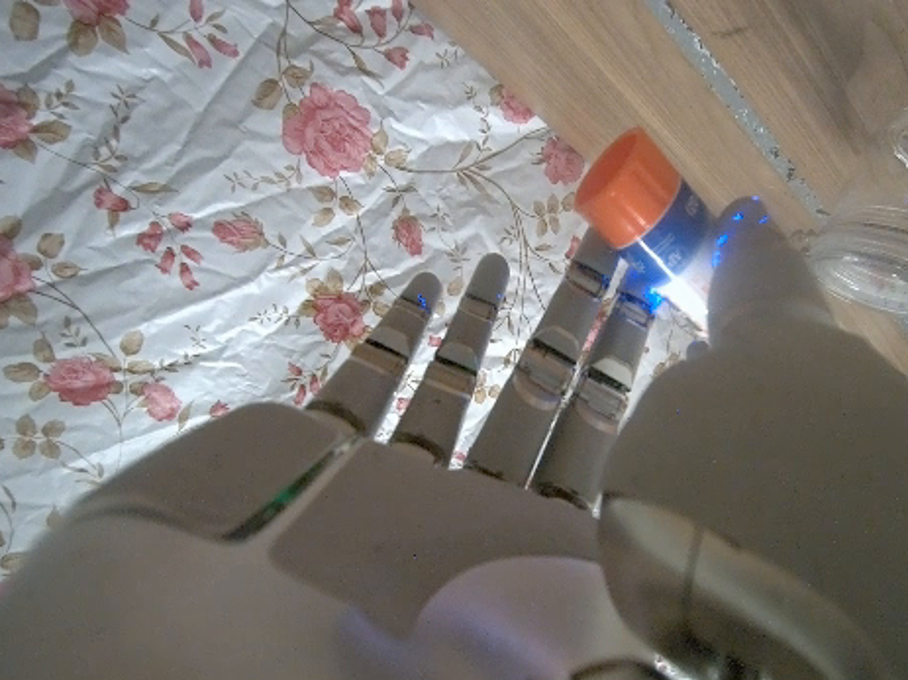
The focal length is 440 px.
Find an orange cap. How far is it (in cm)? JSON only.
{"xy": [632, 183], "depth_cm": 11.1}
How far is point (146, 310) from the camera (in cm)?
42.4
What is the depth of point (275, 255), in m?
0.457
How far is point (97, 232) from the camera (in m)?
0.394
